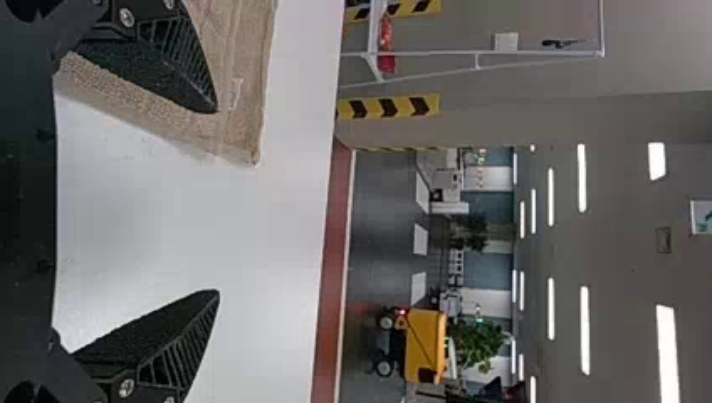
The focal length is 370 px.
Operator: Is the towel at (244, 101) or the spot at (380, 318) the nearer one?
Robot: Should be the towel at (244, 101).
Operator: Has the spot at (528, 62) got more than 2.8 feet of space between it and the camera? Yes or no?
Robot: yes
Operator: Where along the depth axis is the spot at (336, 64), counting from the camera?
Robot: About 1.7 feet.
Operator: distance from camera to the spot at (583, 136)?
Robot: Approximately 7.8 feet.
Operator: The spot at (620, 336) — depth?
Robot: 14.0 feet, roughly.
